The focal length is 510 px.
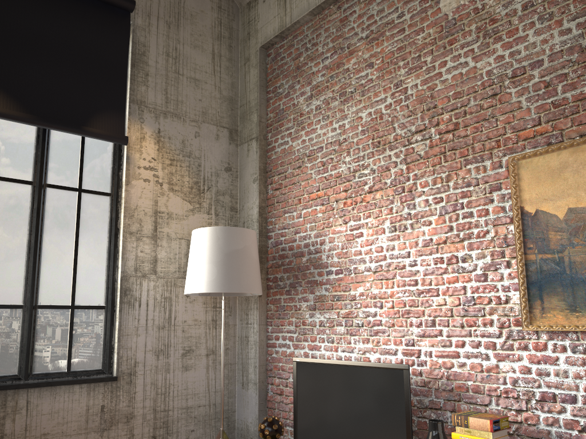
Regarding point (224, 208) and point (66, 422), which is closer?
point (66, 422)

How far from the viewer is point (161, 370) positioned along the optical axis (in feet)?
15.4

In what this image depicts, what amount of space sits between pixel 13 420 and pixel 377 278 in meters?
3.01

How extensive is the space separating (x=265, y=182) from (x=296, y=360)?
78.5 inches

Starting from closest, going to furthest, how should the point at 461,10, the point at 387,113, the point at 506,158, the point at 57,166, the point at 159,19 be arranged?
the point at 506,158, the point at 461,10, the point at 387,113, the point at 57,166, the point at 159,19

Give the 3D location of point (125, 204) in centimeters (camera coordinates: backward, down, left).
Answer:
(-468, -29, 154)

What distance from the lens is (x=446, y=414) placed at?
3402 mm

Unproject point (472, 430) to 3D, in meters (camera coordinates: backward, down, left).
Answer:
(-2.90, 1.11, -1.03)

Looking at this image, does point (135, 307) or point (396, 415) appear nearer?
point (396, 415)

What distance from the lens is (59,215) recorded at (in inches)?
173

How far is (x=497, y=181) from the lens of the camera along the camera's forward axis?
3277 millimetres

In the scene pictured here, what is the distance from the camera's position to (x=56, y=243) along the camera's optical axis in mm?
4356

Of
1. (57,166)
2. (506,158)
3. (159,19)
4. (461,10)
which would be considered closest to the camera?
(506,158)

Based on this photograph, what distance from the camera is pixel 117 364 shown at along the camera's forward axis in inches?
175

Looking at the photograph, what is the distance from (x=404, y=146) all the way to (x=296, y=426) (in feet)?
7.70

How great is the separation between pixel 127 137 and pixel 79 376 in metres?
2.14

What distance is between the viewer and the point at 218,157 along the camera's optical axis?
17.7ft

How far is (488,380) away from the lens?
319 centimetres

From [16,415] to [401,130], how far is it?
3699mm

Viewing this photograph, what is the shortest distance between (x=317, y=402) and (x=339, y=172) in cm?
193

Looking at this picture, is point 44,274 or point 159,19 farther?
point 159,19

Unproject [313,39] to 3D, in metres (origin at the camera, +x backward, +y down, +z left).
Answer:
(-4.91, -1.91, -0.20)

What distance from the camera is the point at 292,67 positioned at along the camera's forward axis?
203 inches
